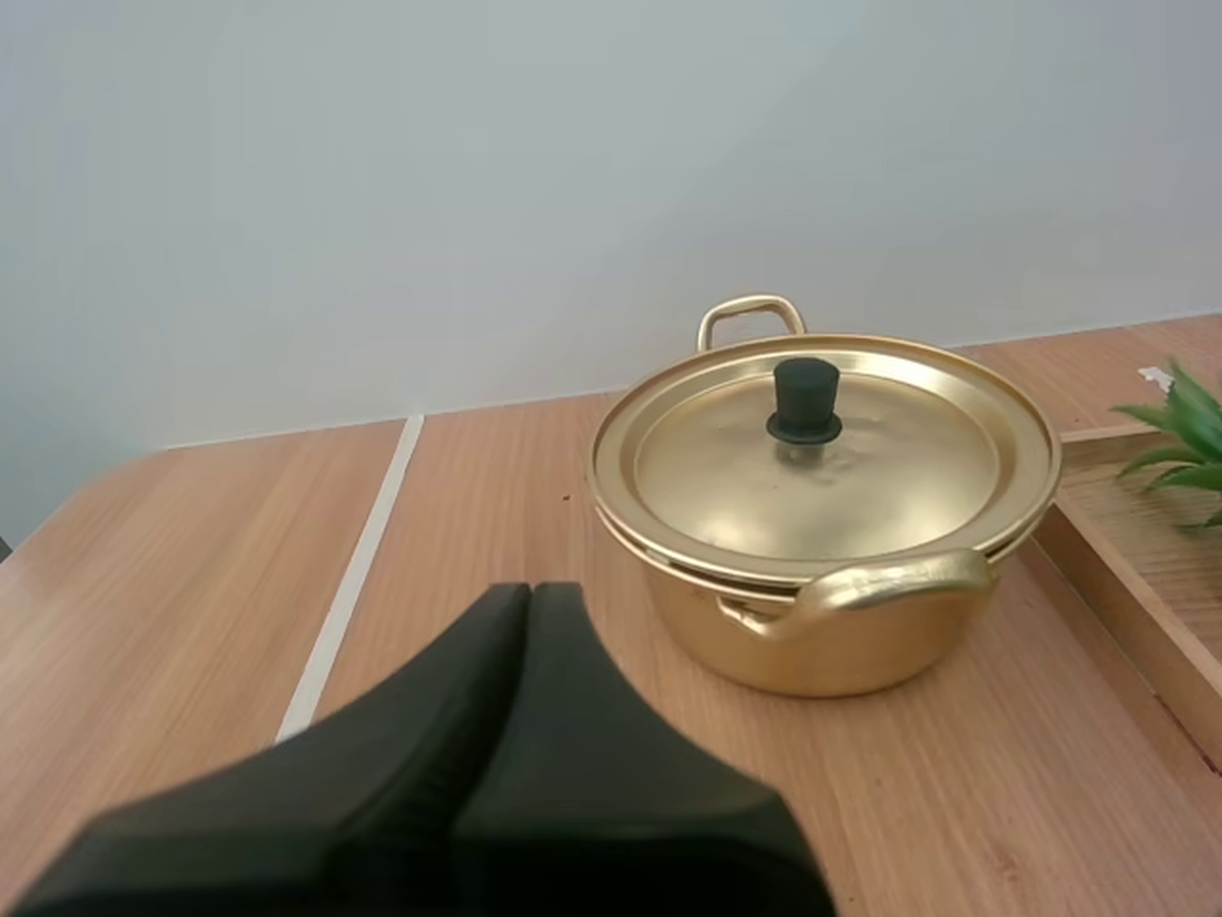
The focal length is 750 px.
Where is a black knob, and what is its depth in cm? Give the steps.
Position in the image: (806, 400)
Edge pixels: (803, 358), (803, 444)
Apparent span = 444 - 358 = 86 px
Physical span ≈ 3.3 cm
Distance from the camera = focal length · physical span / apparent span = 750 · 3.3 / 86 = 28.8 cm
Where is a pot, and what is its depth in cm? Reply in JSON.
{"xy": [841, 642], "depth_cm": 23.4}
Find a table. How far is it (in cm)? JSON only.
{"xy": [174, 631], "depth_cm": 34.3}
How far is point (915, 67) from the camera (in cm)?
40.0
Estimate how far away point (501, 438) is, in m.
0.469
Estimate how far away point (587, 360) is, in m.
0.481
